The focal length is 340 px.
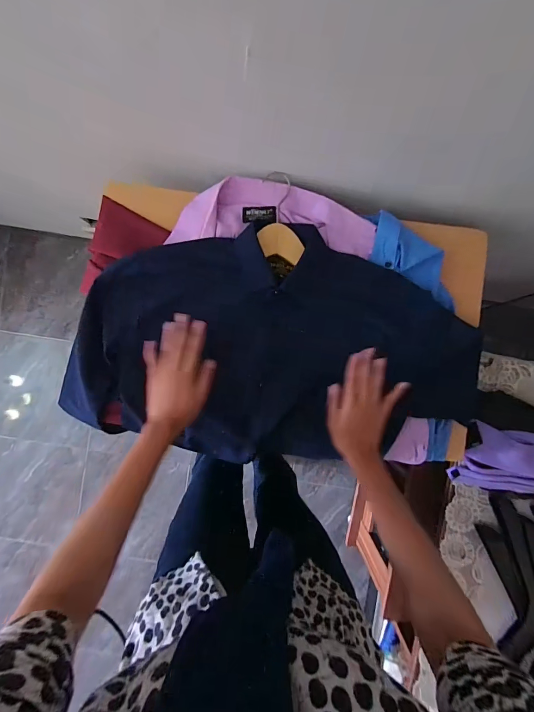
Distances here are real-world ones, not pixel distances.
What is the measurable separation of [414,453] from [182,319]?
0.436m

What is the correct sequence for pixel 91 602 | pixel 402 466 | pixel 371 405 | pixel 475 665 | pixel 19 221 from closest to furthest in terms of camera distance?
pixel 475 665
pixel 91 602
pixel 371 405
pixel 402 466
pixel 19 221

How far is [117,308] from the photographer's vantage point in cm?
52.3

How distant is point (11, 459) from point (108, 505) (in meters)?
1.276

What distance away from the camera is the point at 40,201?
1250 millimetres

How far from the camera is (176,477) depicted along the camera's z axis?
130.6 centimetres

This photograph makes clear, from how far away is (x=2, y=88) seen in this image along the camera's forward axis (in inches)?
41.27

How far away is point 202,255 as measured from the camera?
52.3 centimetres

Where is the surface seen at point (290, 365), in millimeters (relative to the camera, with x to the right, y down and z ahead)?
(38, 15, 546)

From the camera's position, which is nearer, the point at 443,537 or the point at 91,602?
the point at 91,602

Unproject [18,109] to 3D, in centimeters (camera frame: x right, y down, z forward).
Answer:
(-80.4, -79.7, 109.6)

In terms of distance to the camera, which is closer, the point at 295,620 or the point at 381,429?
the point at 295,620

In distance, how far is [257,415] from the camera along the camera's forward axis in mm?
557

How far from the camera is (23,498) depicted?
1360 millimetres

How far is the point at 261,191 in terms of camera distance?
1.848ft

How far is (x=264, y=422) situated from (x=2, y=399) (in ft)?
4.269

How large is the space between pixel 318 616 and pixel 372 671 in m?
0.188

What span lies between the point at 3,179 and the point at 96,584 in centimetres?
141.5

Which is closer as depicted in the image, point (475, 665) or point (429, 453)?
point (475, 665)

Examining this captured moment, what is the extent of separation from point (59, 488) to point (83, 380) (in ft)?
3.591

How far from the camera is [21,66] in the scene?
40.95 inches

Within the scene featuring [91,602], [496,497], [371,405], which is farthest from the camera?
[496,497]

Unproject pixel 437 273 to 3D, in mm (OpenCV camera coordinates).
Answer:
(280, -135, 556)
